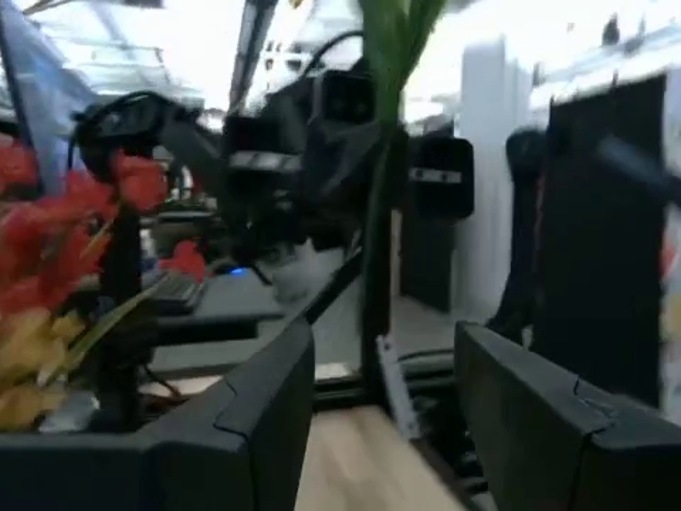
Operator: what is distance of the surface at (23, 47) to the camera
(A) 38.3 centimeters
(B) 82.2 centimeters
Robot: B
Operator: Estimate how far from the lens the surface at (647, 131) is.
(A) 99.9 centimeters
(B) 212.4 centimeters
(C) 451.6 centimeters
Robot: B
Operator: Do you think the surface at (47, 246) or the surface at (637, 114) is closer to the camera?
(A) the surface at (637, 114)
(B) the surface at (47, 246)
Robot: B
Operator: Estimate depth: the surface at (444, 200).
(A) 16.8 centimeters
(B) 34.5 centimeters
(C) 8.2 centimeters
Robot: B
Operator: Which is farther out, the surface at (457, 260) or the surface at (3, 267)?
(A) the surface at (3, 267)
(B) the surface at (457, 260)
Robot: B
